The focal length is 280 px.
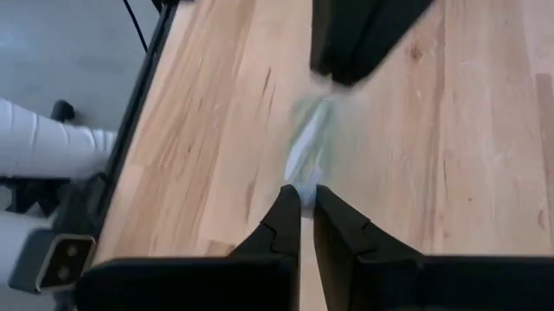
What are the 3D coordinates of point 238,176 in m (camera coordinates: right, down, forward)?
(-0.036, 0.022, 0.277)

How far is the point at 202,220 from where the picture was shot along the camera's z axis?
26.7 centimetres

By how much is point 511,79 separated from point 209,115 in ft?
1.028

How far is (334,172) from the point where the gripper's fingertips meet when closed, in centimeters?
16.9

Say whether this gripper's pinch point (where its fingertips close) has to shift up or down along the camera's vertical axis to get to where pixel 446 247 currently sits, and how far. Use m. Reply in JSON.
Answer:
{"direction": "down", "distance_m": 0.063}

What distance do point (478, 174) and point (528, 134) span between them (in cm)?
6.7

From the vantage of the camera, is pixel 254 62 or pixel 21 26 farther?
pixel 21 26

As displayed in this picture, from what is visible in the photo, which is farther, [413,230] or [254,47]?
[254,47]

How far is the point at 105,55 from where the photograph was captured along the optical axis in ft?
3.991

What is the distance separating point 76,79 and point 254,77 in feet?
4.059

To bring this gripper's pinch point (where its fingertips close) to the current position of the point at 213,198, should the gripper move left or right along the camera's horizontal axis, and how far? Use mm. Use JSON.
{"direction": "left", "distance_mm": 70}

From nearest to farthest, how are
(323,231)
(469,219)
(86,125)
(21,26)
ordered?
(323,231)
(469,219)
(86,125)
(21,26)

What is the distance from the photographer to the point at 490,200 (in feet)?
0.830

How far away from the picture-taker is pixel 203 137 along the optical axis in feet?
0.956

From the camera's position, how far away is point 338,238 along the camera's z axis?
0.227ft

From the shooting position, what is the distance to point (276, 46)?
0.317m

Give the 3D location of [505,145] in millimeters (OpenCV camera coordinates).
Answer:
(221, -9, 266)

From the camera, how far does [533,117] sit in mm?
272

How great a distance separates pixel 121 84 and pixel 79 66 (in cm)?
23.4

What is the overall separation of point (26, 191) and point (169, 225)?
0.968 meters

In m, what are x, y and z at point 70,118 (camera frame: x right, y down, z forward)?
(-0.832, -0.146, 1.131)

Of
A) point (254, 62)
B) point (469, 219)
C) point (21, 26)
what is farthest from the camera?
point (21, 26)

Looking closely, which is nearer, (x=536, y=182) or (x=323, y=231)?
(x=323, y=231)

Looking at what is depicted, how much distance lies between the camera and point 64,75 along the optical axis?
1204mm

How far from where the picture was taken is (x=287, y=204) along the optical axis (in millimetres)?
87

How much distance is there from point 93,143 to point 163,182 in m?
0.493

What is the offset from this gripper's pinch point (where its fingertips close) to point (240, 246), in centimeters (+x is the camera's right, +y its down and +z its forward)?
(-1.8, 0.2, -4.7)
